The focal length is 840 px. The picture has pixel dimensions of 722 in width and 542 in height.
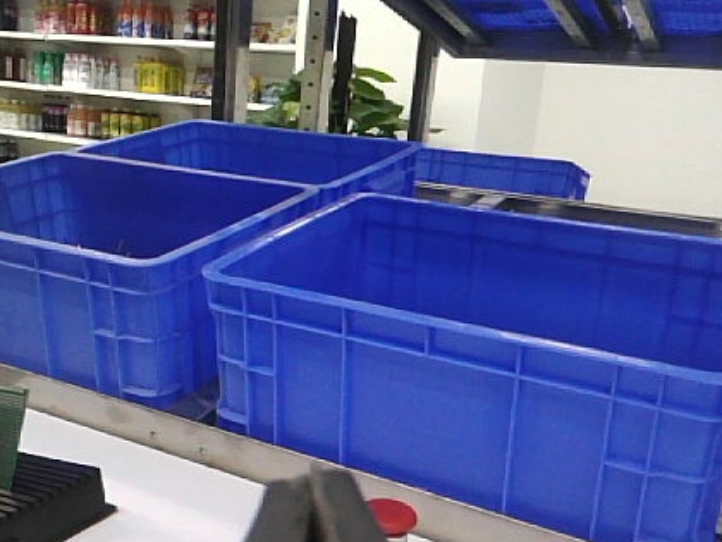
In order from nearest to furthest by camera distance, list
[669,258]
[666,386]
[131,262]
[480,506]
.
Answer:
[666,386] → [480,506] → [131,262] → [669,258]

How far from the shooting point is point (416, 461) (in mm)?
673

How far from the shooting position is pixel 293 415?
28.13 inches

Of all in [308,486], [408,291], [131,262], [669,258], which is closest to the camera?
[308,486]

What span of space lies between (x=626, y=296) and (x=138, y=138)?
0.79m

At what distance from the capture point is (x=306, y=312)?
671mm

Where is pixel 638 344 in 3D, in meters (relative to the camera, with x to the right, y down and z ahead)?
(0.276, 0.074, 0.871)

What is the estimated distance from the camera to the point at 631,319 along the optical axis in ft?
2.85

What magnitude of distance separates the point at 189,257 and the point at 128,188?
390 millimetres

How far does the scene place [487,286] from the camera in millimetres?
925

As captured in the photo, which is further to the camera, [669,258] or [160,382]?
[669,258]

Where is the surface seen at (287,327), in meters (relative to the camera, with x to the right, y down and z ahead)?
(-0.059, 0.046, 0.684)

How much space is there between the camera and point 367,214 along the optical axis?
37.86 inches

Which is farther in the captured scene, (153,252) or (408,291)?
(153,252)

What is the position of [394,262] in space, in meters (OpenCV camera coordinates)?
(0.038, -0.010, 0.961)

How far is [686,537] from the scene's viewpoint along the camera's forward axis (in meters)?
0.60

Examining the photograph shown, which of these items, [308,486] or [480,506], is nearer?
[308,486]

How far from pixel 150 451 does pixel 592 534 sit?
0.39 metres

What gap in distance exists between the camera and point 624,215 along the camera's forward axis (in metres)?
1.44

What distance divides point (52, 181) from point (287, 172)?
1.180ft

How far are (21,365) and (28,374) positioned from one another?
26 mm

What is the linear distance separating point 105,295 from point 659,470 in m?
0.48

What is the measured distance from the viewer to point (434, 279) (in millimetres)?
947
